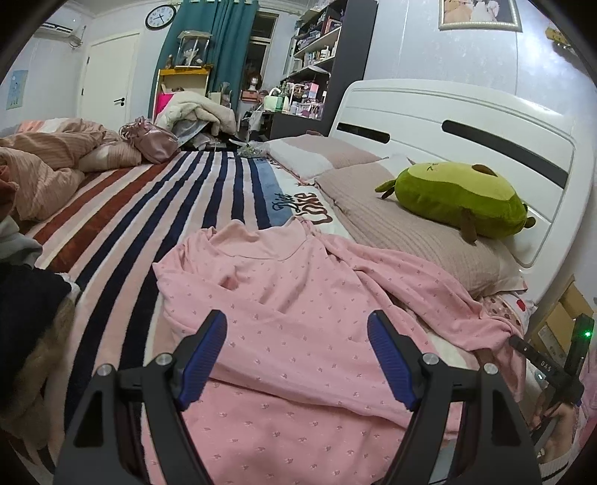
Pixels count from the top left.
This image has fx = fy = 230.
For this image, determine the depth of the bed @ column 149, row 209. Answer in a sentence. The camera sees the bed @ column 149, row 209 at a depth of 497 mm.
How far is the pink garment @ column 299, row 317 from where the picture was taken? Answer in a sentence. The z-distance from the camera to the pink garment @ column 299, row 317 is 301 mm.
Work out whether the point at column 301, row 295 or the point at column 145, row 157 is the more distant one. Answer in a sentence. Of the pair the point at column 301, row 295 and the point at column 145, row 157, the one farther out is the point at column 145, row 157.
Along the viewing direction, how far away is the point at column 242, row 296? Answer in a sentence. The distance from the camera to the point at column 242, row 296 is 285 mm.
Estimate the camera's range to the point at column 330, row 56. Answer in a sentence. The camera is separated from the point at column 330, row 56 by 1198 mm.
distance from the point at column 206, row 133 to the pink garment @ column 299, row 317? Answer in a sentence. A string stretched from the point at column 206, row 133 to the pink garment @ column 299, row 317 would measure 1856 mm.
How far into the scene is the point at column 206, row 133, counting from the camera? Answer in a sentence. From the look of it, the point at column 206, row 133 is 1612 mm from the camera.
